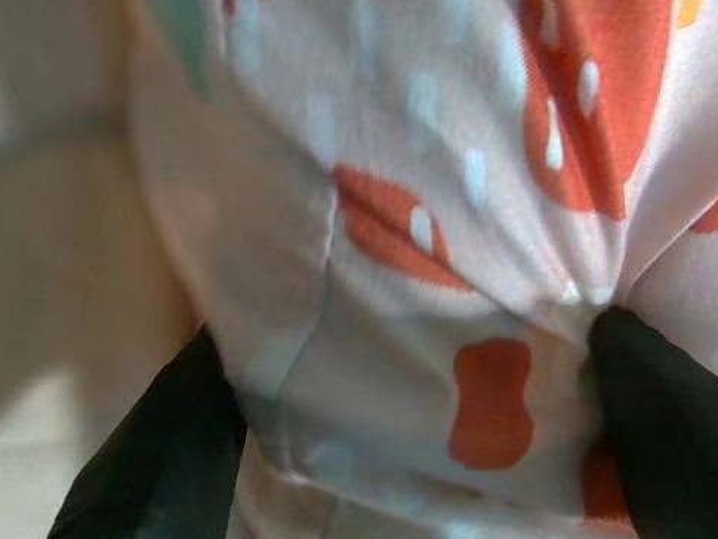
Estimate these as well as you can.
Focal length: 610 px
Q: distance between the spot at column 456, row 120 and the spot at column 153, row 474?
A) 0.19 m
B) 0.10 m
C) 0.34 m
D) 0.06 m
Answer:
D
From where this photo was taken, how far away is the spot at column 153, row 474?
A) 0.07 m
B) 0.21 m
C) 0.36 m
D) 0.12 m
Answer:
A
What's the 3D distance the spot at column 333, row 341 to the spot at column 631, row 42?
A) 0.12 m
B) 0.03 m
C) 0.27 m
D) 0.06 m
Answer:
D
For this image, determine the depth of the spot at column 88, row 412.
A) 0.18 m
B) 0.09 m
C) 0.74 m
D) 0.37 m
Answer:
B
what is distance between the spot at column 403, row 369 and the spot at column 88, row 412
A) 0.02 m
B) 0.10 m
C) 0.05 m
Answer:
C
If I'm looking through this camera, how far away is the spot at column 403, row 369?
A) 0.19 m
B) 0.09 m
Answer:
B
